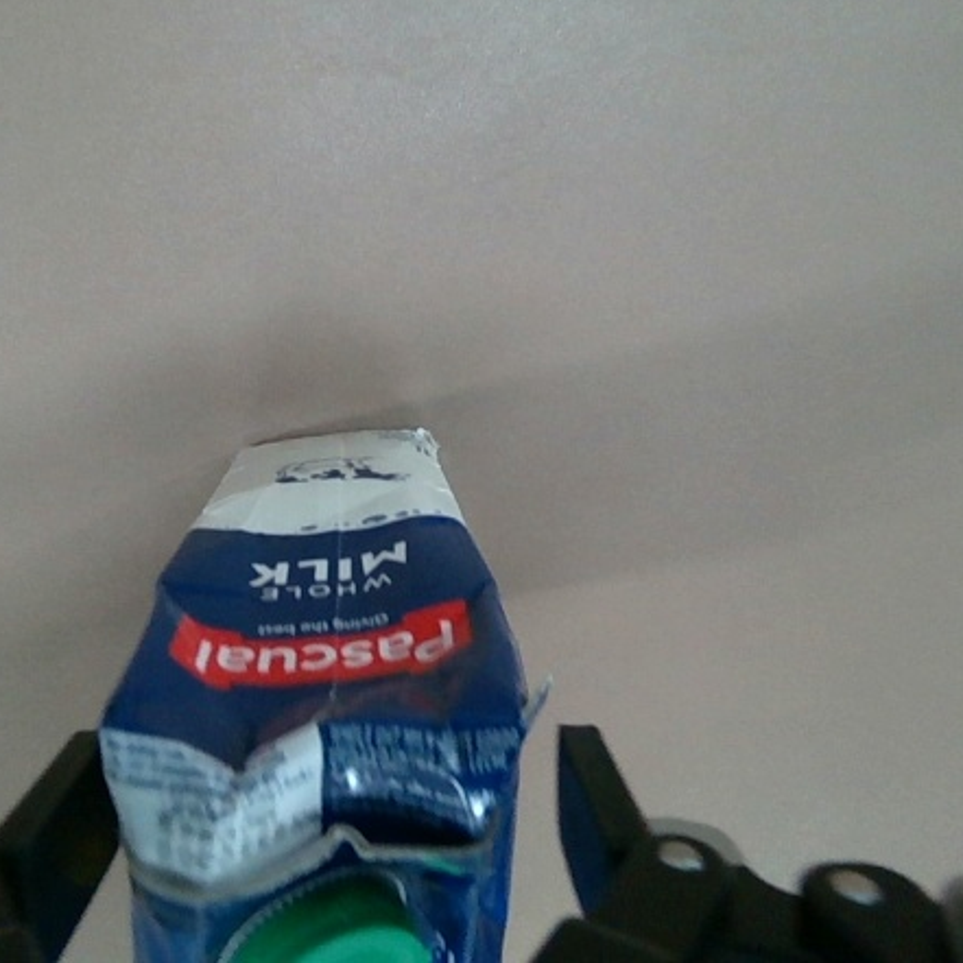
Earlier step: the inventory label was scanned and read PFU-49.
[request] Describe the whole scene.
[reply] A blue and white Pascual whole milk carton with a green cap appears upside down in the view, between two dark gripper fingers. Behind it is a plain, greyish-beige surface with soft shadows across it.
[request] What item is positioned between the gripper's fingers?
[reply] A milk carton
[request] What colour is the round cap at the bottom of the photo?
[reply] Green
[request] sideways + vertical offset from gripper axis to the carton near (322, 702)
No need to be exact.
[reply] Roughly 0.00 m left and 0.02 m up.
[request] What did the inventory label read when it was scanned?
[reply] PFU-49
